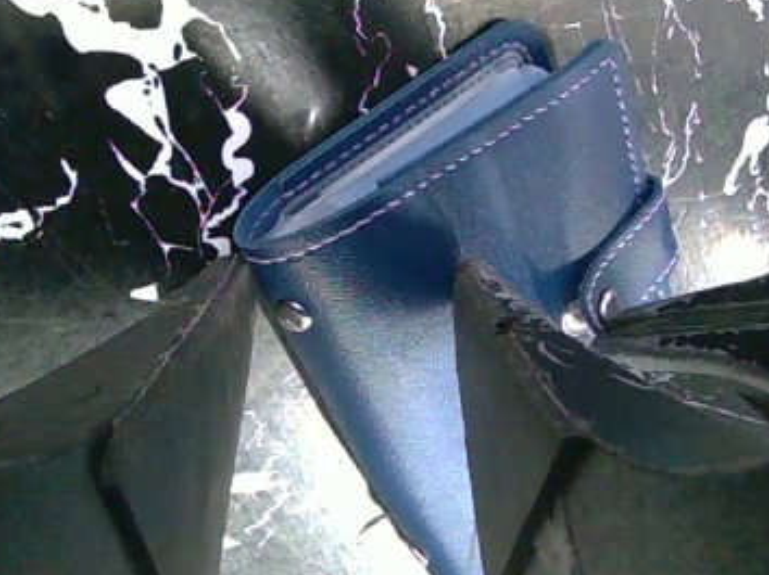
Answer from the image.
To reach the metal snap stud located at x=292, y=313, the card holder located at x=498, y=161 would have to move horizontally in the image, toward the left.
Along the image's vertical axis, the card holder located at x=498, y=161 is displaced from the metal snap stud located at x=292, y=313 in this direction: up.
